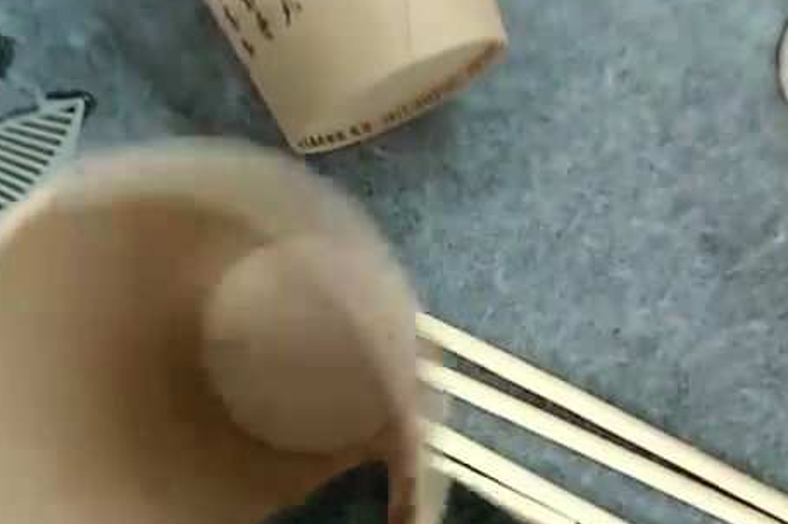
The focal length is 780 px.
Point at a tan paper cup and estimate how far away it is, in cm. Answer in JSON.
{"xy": [356, 24], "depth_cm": 14.6}
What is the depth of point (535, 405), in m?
0.195
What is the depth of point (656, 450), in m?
0.192
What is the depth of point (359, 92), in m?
0.150
